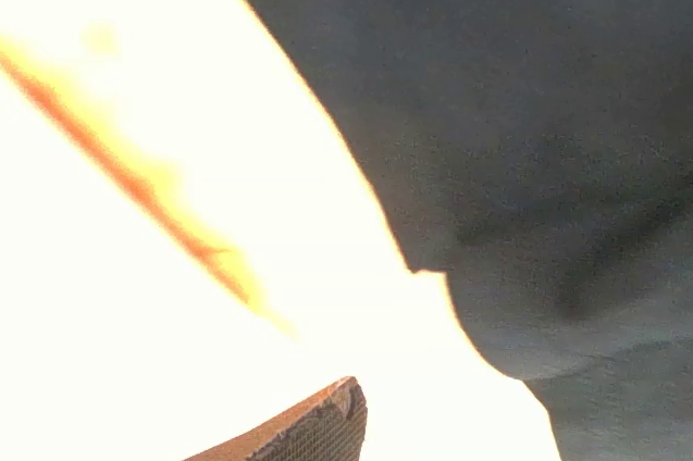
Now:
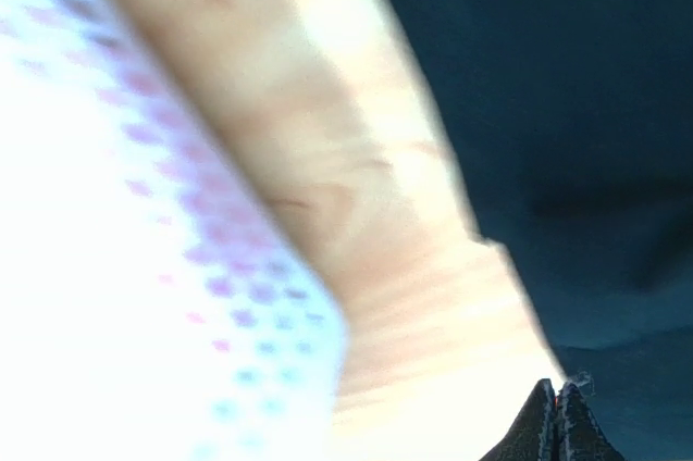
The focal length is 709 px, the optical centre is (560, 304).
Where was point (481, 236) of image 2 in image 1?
[412, 271]
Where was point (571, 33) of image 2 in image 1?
[475, 42]
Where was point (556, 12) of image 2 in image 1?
[454, 21]
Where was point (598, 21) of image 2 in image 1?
[501, 25]
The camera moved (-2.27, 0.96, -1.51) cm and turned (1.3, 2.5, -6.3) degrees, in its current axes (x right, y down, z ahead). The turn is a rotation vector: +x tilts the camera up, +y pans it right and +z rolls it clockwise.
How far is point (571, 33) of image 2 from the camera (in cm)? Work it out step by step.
Match in image 1: (475, 42)
Lens distortion: small
Without the rotation = (475, 42) rotated by (-1.3, -2.5, 6.3) degrees = (473, 49)
Disparity in x = 473 - 571 = -98 px
Pixels from centre = 473 - 560 = -87 px
Depth = (focal length × move right - pixels from centre × move ahead) / disparity = (709 × (-2.27) - (-87) × (-1.51)) / (-98) = (-1609.43 - 131.37) / (-98) = -1740.8 / (-98) = 17.8 cm
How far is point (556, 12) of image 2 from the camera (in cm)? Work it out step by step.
Match in image 1: (454, 21)
Lens distortion: small
Without the rotation = (454, 21) rotated by (-1.3, -2.5, 6.3) degrees = (454, 26)
Disparity in x = 454 - 556 = -102 px
Pixels from centre = 454 - 560 = -106 px
Depth = (focal length × move right - pixels from centre × move ahead) / disparity = (709 × (-2.27) - (-106) × (-1.51)) / (-102) = (-1609.43 - 160.06) / (-102) = -1769.49 / (-102) = 17.3 cm
